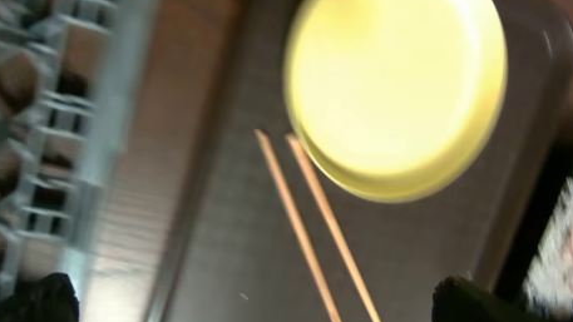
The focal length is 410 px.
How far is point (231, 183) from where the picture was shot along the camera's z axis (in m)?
0.30

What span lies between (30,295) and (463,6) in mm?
348

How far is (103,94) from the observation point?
0.815ft

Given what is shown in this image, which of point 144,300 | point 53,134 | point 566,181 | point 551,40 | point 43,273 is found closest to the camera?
point 53,134

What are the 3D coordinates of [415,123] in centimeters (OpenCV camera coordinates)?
(10.5, -3.1, 34.5)

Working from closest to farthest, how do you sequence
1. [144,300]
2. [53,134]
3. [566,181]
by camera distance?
1. [53,134]
2. [144,300]
3. [566,181]

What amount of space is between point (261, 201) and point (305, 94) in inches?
3.40

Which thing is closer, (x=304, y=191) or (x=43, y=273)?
(x=43, y=273)

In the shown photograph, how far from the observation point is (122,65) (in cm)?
25.2

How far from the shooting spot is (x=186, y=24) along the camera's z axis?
26.5cm

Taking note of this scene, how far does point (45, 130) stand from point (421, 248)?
0.32m

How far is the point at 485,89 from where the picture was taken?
1.164 ft

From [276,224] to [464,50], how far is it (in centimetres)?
21.0

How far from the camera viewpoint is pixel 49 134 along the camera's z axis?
0.779 ft

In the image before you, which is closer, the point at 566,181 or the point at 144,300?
the point at 144,300

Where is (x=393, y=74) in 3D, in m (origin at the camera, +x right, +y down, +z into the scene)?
(0.083, -0.068, 0.327)

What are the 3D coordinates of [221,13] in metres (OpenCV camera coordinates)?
(-0.045, -0.100, 0.271)

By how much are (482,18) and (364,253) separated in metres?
0.21

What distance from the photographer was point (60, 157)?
0.24 meters

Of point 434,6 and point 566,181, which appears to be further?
point 566,181

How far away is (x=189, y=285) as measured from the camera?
304mm

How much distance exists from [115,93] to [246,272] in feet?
0.54

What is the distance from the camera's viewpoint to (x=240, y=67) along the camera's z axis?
0.28 meters
